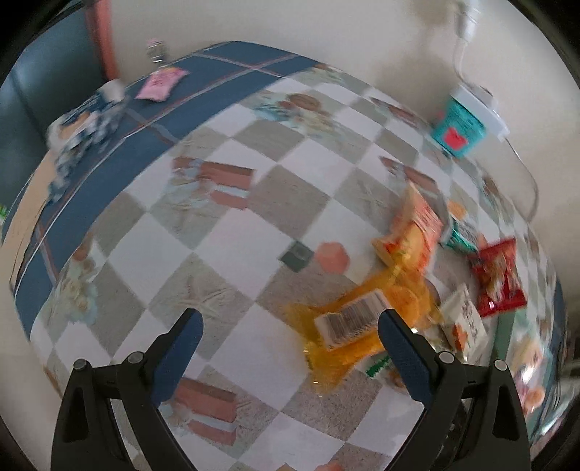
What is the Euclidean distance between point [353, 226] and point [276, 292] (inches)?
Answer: Approximately 3.8 in
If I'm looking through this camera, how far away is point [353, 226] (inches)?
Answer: Approximately 8.1 in
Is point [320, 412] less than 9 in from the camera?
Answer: Yes
